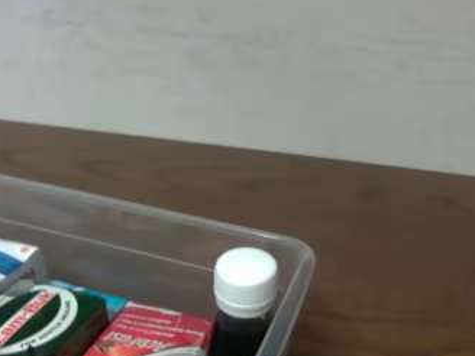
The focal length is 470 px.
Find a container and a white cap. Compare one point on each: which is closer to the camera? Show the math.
Container: pixel (135, 251), depth ≈ 30.9 cm
White cap: pixel (245, 267), depth ≈ 21.6 cm
Depths: 21.6 < 30.9
Closer to the camera: white cap
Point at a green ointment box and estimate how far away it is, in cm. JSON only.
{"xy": [52, 320], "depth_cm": 25.9}
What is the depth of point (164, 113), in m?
0.604
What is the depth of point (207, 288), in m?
0.311
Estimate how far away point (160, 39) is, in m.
0.557
